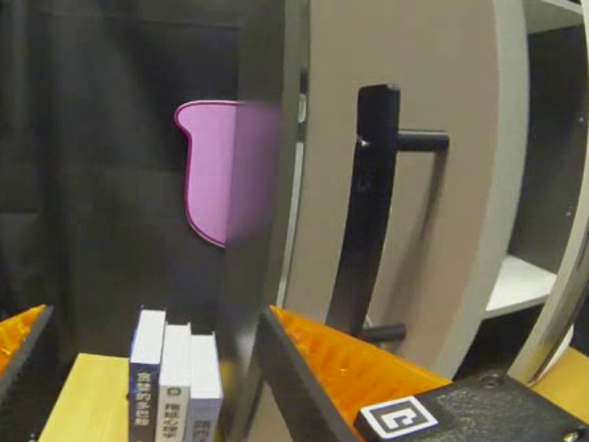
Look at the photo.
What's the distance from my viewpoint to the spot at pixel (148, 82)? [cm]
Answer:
62.7 centimeters
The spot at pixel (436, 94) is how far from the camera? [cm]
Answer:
17.3 centimeters
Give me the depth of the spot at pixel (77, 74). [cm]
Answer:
58.0 centimeters
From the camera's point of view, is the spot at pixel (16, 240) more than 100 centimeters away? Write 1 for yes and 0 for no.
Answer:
0
